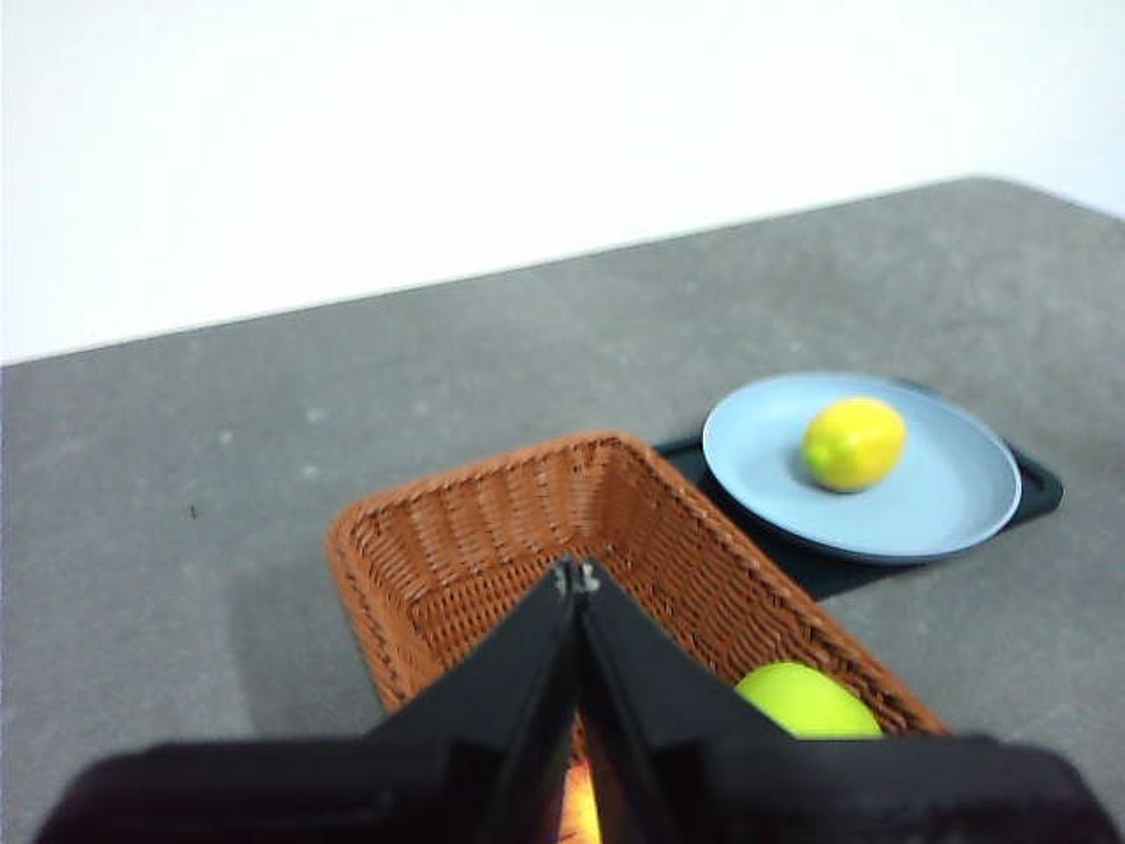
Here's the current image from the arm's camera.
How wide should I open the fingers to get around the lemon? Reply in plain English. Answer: My estimate is 64 millimeters.
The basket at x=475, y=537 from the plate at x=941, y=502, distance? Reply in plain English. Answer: That's roughly 303 millimeters.
